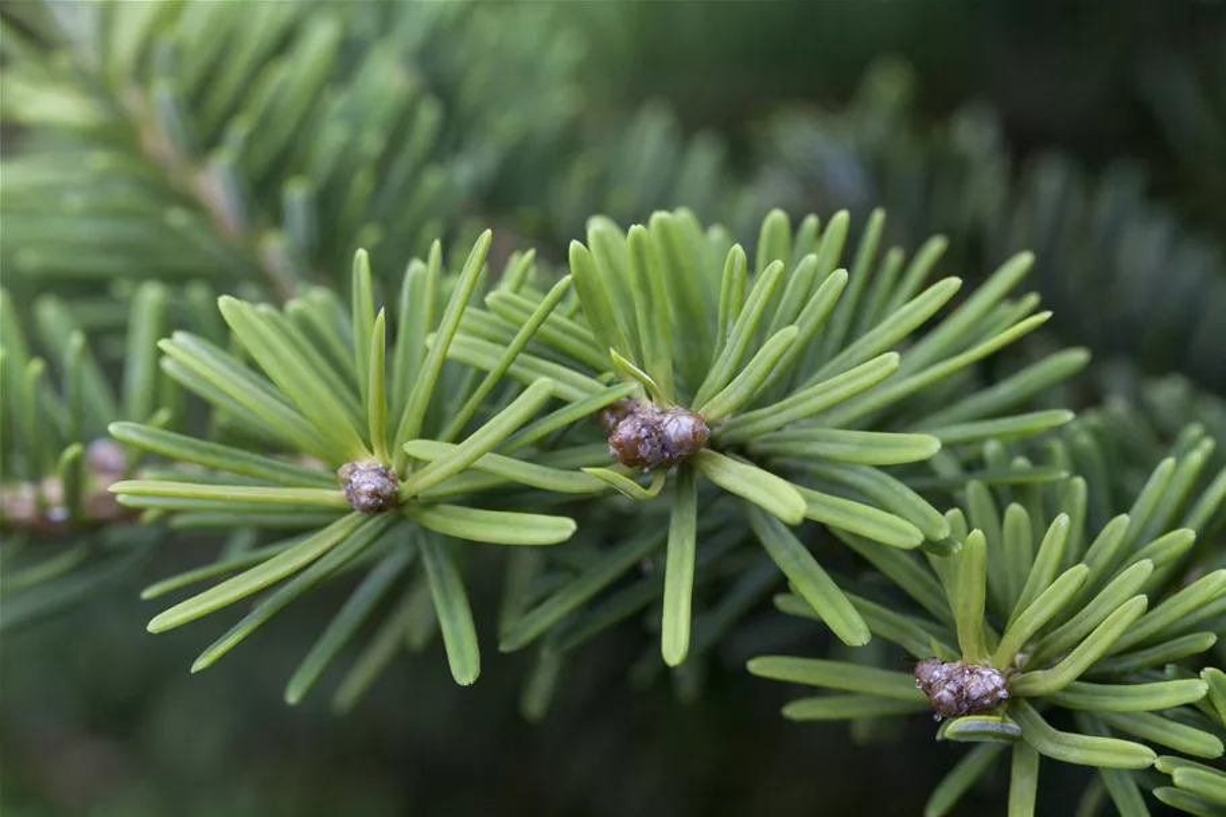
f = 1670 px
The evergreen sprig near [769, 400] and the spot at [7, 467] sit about 0.076 m from each other.
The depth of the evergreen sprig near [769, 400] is 0.142 m.
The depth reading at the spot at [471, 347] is 0.133 m.
